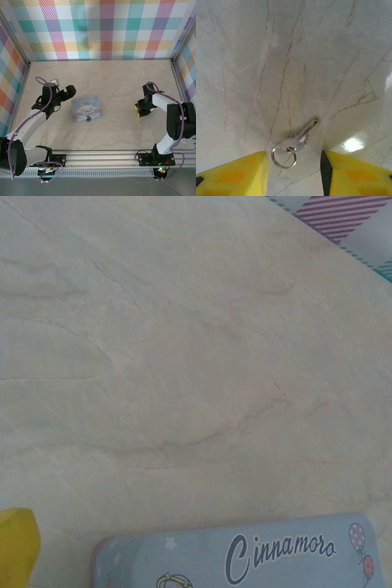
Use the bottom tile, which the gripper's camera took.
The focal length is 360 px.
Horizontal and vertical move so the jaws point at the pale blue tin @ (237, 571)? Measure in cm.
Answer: right by 1.1 centimeters; down by 8.9 centimeters
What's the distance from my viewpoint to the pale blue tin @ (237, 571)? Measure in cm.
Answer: around 17.9 centimeters
